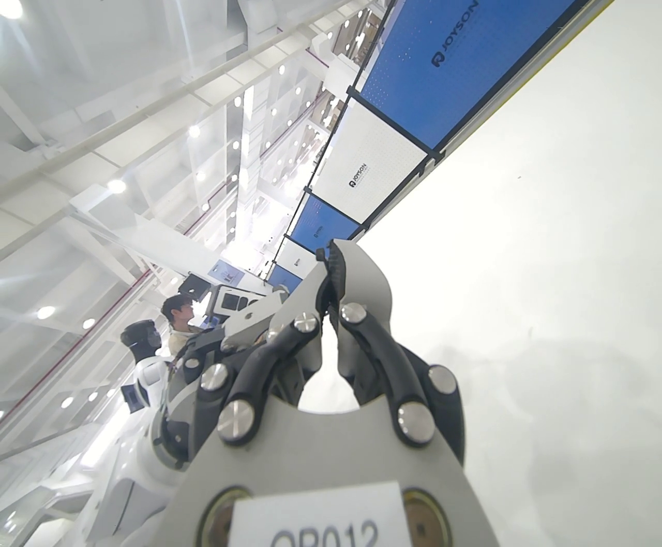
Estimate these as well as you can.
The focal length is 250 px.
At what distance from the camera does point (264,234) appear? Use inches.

321.0 inches.

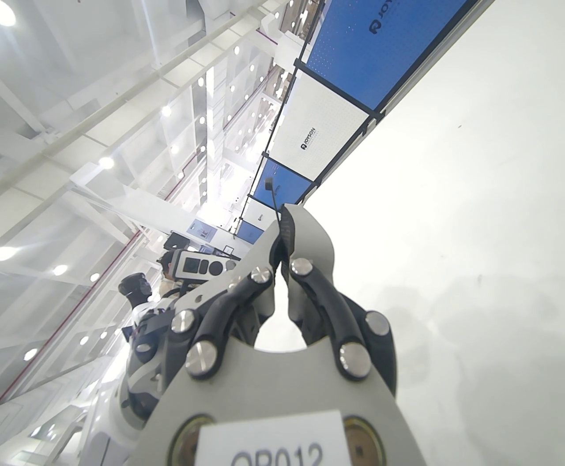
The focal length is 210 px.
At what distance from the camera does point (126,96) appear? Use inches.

216.2 inches.

